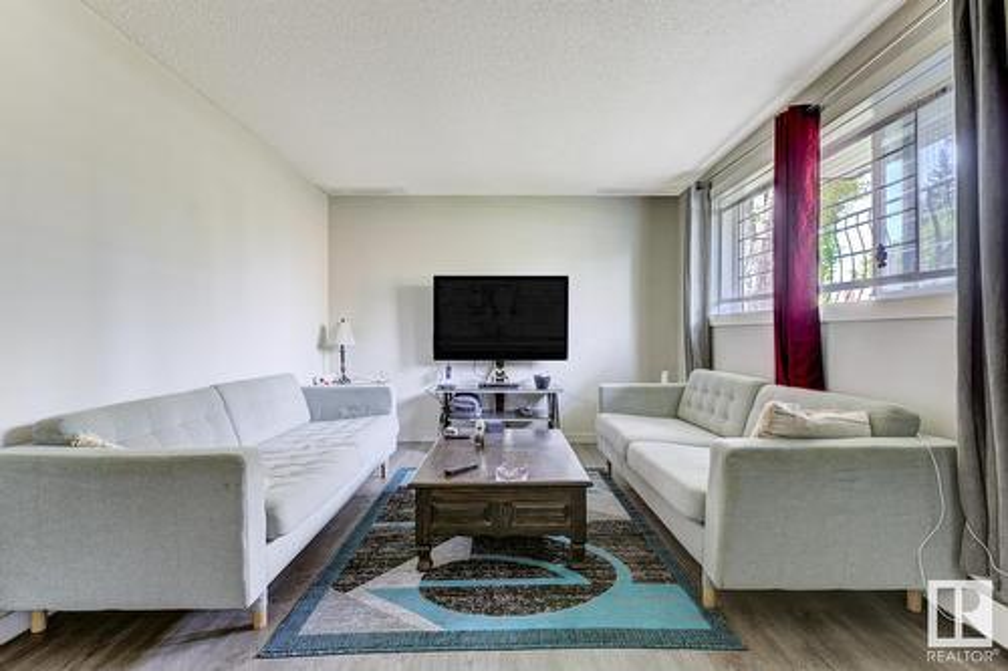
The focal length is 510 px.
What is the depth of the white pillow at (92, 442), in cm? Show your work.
Endpoints: (67, 444), (123, 446)
Actual size ≈ 20.2 cm
Apparent size = √((123 - 67)² + (446 - 444)²) = 56 px
Distance = focal length · actual size / apparent size = 510 · 20.2 / 56 = 184.0 cm
